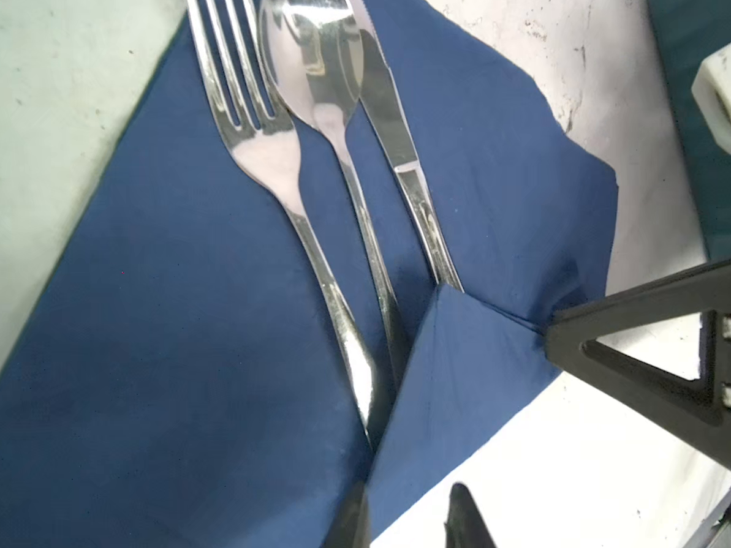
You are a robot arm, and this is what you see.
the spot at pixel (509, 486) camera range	17 cm.
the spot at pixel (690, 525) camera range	22 cm.
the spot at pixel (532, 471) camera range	18 cm.
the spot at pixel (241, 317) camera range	13 cm.
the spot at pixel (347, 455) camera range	14 cm.
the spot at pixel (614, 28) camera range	21 cm.
